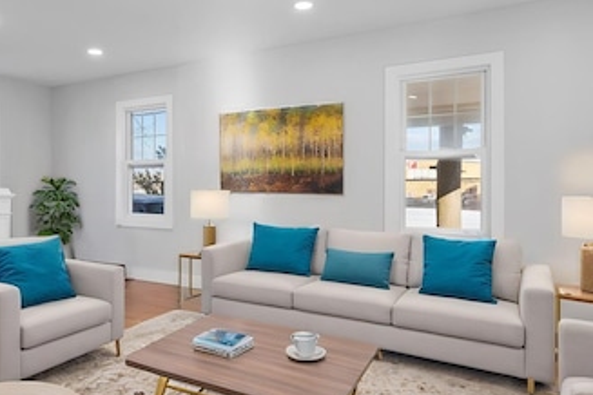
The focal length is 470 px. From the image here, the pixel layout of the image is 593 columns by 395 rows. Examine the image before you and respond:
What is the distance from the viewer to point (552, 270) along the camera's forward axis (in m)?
4.00

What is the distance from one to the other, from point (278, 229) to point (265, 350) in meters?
1.89

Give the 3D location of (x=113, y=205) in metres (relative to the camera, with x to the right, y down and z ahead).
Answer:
(-2.43, 0.10, 5.90)

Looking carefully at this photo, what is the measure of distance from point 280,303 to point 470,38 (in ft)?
8.88

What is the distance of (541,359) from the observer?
9.92 feet

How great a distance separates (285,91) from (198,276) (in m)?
2.31

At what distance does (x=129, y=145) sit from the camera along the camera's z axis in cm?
587

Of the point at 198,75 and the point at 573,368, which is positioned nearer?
the point at 573,368

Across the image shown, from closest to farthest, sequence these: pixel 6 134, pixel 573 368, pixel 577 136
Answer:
1. pixel 573 368
2. pixel 577 136
3. pixel 6 134

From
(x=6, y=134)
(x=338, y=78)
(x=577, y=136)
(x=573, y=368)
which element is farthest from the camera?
(x=6, y=134)

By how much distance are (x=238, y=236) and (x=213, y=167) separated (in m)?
0.84

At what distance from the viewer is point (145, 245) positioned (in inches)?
226

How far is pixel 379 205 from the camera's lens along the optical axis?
4.54 meters

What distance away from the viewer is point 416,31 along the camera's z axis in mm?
4346

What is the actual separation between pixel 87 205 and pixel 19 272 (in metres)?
3.39

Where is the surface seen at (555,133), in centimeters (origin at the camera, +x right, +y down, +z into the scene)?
(194, -50, 396)

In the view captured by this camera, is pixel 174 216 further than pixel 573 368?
Yes

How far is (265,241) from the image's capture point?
4272mm

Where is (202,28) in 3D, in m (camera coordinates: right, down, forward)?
(-0.89, -1.55, 4.18)

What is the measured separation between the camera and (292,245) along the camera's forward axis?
4186 millimetres

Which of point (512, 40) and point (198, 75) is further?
point (198, 75)

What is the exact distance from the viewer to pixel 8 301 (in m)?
2.45

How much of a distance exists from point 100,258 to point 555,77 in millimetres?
5343
